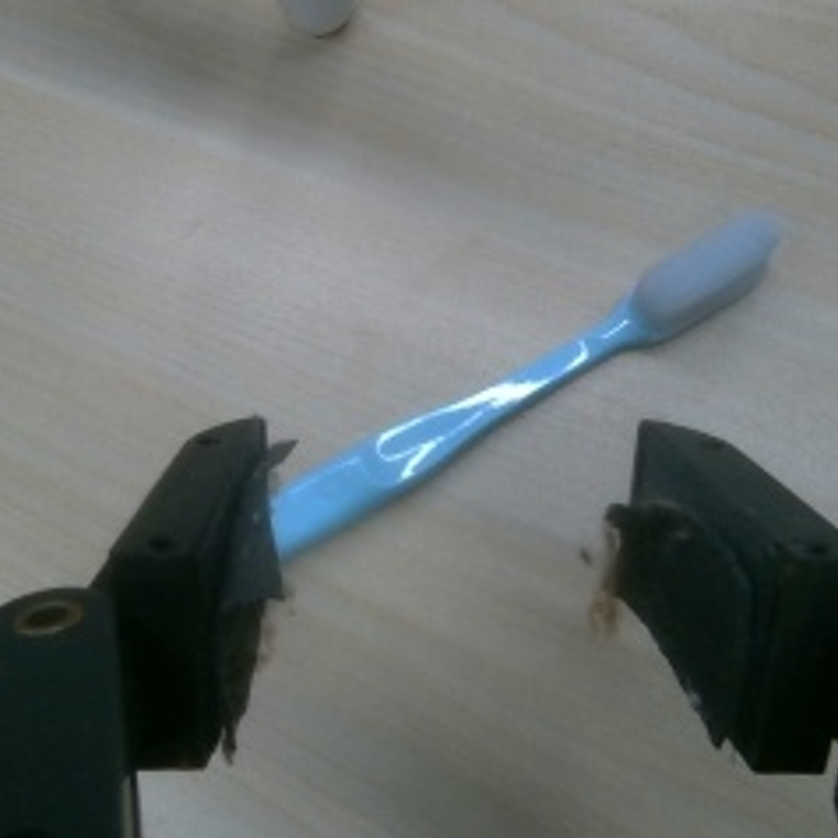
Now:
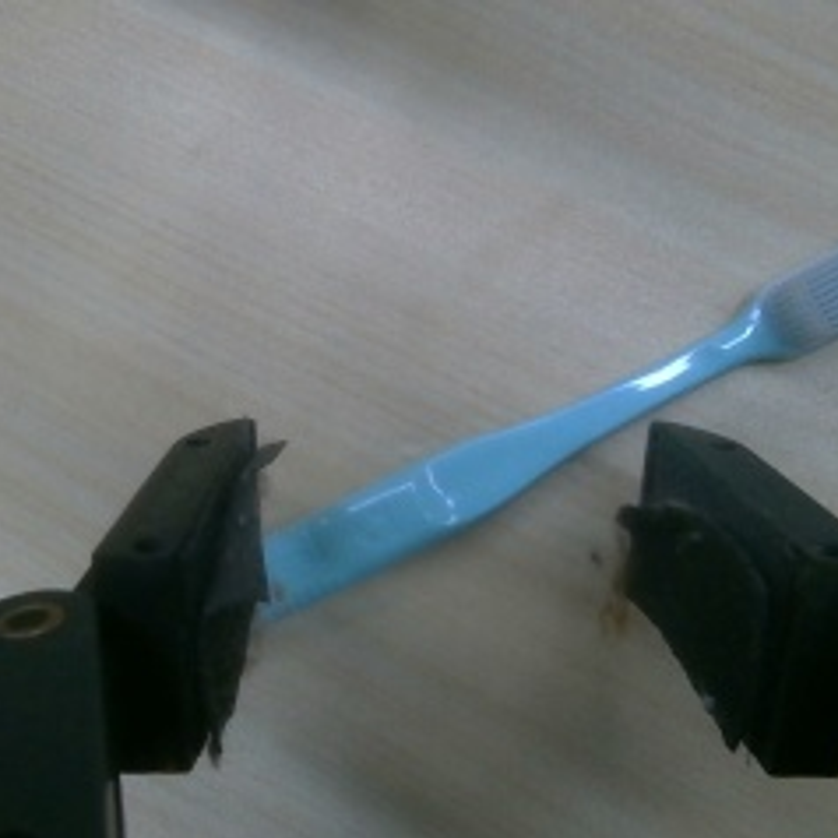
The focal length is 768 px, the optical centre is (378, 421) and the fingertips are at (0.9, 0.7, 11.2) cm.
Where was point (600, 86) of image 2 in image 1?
[498, 153]
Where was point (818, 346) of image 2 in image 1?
[680, 332]
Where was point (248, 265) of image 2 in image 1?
[234, 304]
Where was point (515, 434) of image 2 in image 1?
[443, 416]
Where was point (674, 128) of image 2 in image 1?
[556, 179]
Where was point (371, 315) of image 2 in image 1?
[329, 334]
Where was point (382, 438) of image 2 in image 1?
[338, 428]
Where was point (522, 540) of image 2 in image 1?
[456, 501]
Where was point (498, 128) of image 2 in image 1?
[422, 190]
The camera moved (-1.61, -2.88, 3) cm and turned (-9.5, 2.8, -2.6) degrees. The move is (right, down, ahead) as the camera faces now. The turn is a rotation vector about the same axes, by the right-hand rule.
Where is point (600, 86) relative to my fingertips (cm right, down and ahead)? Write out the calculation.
Match in image 1: (498, 153)
Lens distortion: small
Without the rotation = (498, 153) rotated by (9.5, -2.8, 2.6) degrees = (483, 8)
Disparity in x = 483 - 600 = -117 px
Pixels from centre = 483 - 378 = 105 px
Depth = (focal length × move right - pixels from centre × move ahead) / disparity = (768 × (-1.61) - 105 × 3) / (-117) = (-1236.48 - 315) / (-117) = -1551.48 / (-117) = 13.3 cm
Right of the camera = (x - centre x) × depth / focal length = (600 - 378) × 13.3 / 768 = 3.8 cm
Down from the camera = (y - centre y) × depth / focal length = (86 - 421) × 13.3 / 768 = -5.8 cm
From the fingertips = (right, down, depth) - fingertips = (3.8, -5.8, 13.3) - (0.9, 0.7, 11.2) = (2.9, -6.5, 2.1) cm
Is that point where the fingertips would close? no
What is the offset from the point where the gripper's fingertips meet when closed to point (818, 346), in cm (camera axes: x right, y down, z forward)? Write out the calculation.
Match in image 1: (680, 332)
Lens distortion: small
Without the rotation = (680, 332) rotated by (9.5, -2.8, 2.6) degrees = (653, 215)
Disparity in x = 653 - 818 = -165 px
Pixels from centre = 653 - 378 = 275 px
Depth = (focal length × move right - pixels from centre × move ahead) / disparity = (768 × (-1.61) - 275 × 3) / (-165) = (-1236.48 - 825) / (-165) = -2061.48 / (-165) = 12.5 cm
Right of the camera = (x - centre x) × depth / focal length = (818 - 378) × 12.5 / 768 = 7.2 cm
Down from the camera = (y - centre y) × depth / focal length = (346 - 421) × 12.5 / 768 = -1.2 cm
From the fingertips = (right, down, depth) - fingertips = (7.2, -1.2, 12.5) - (0.9, 0.7, 11.2) = (6.3, -1.9, 1.3) cm
Is that point where the fingertips would close? no
